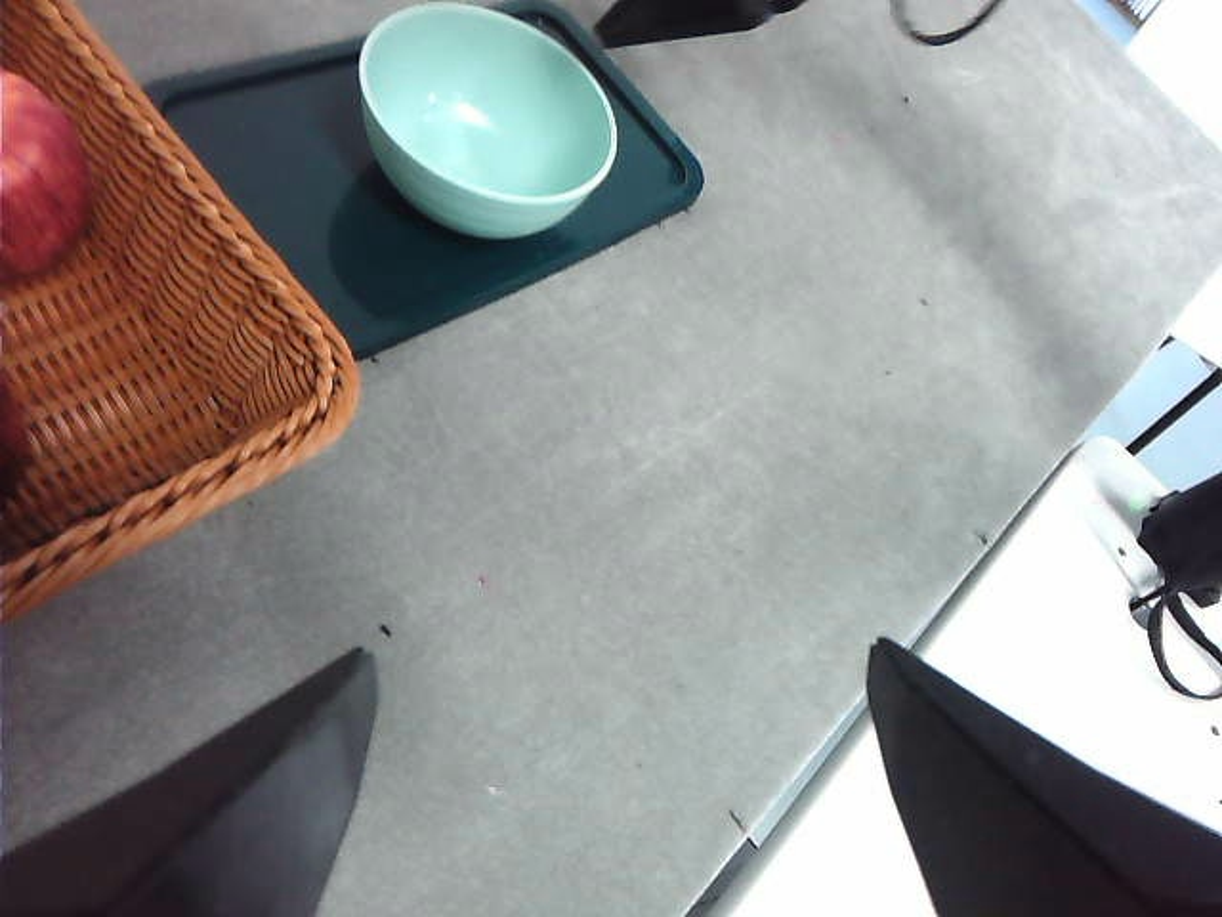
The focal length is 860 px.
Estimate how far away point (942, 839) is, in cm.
10.0
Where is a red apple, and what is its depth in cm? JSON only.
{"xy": [44, 170], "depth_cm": 28.9}
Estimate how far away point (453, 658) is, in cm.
33.7
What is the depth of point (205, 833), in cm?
8.1
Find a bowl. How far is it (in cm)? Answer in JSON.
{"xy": [489, 125], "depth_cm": 45.8}
